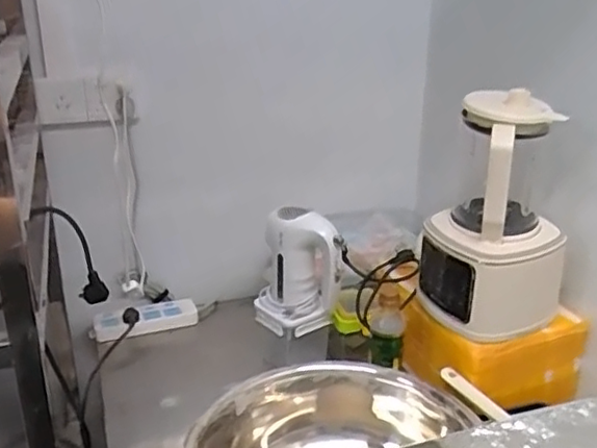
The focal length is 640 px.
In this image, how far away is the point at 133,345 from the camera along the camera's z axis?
129.1cm

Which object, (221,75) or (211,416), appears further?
(221,75)

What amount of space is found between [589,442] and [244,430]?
557mm

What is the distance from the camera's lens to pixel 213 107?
1551 millimetres

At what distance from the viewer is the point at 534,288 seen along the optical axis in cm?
94.4

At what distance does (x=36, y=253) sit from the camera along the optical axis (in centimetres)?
91.4

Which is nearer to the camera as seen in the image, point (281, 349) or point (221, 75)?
point (281, 349)

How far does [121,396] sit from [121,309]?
186mm

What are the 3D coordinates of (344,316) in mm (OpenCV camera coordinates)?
(83, 165, 1142)

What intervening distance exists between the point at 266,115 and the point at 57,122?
656mm

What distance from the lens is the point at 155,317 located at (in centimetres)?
130.3

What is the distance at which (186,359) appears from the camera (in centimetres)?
123.9

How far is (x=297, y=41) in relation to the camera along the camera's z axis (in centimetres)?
155.6

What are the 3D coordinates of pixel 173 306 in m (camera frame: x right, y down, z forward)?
(-0.260, 0.172, 1.322)

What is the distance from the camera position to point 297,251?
111.7 cm

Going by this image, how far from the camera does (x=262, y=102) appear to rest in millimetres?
1649

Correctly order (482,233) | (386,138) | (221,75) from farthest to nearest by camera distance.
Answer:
(386,138) → (221,75) → (482,233)

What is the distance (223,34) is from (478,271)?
2.540 feet

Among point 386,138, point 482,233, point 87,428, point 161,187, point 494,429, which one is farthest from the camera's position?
point 386,138

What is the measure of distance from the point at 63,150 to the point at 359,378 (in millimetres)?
708

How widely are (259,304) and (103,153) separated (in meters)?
0.42

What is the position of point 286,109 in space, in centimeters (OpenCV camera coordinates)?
(-3.3, -31.4, 175.2)

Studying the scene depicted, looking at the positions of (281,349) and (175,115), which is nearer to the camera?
(281,349)
